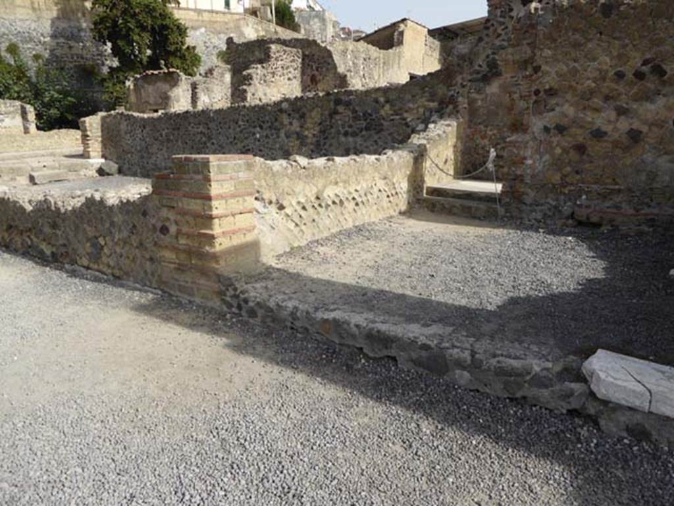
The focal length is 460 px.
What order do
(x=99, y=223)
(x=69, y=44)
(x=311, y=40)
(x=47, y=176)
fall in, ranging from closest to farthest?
(x=99, y=223)
(x=47, y=176)
(x=311, y=40)
(x=69, y=44)

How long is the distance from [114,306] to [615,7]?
233 inches

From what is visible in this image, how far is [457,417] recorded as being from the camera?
2156mm

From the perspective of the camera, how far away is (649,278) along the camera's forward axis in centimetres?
356

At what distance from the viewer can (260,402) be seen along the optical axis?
2363 mm

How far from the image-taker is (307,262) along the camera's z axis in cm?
404

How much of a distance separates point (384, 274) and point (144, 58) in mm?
27130

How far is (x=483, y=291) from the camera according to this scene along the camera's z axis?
131 inches

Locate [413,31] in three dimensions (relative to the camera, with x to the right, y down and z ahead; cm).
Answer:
(328, -957, 2006)

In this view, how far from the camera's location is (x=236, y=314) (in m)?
3.39

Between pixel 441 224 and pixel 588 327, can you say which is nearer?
pixel 588 327

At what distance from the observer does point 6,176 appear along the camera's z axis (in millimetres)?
12594

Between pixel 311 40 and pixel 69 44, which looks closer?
pixel 311 40

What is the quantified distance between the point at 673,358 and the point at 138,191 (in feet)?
24.0

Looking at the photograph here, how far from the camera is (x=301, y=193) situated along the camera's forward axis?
4625 millimetres

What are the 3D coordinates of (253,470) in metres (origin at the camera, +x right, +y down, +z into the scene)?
(-0.34, 0.89, 1.91)

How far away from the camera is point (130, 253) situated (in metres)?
4.17

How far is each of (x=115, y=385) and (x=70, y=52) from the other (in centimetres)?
3427

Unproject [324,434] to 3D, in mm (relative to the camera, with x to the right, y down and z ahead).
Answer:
(-55, 821, 2102)

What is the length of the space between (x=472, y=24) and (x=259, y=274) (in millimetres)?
21485

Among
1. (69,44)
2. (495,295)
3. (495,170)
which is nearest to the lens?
(495,295)

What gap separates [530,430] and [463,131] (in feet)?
25.2

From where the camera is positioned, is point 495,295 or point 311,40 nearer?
point 495,295
